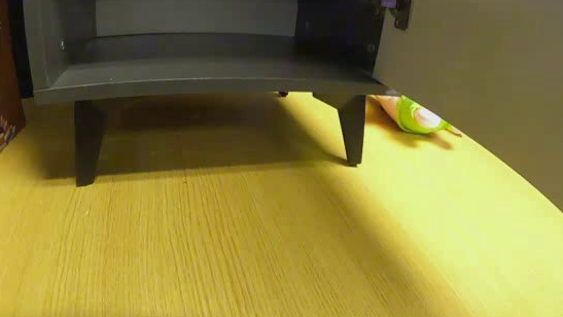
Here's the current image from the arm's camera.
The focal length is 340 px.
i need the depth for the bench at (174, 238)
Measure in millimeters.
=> Its depth is about 271 millimeters.
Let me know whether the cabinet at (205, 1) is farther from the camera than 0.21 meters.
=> yep
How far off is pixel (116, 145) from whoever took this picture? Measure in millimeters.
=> 387 millimeters.
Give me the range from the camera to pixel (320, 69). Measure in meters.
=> Roughly 0.350 meters.
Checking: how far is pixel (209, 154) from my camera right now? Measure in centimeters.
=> About 40.0 centimeters from the camera.
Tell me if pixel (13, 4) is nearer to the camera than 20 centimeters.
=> nope
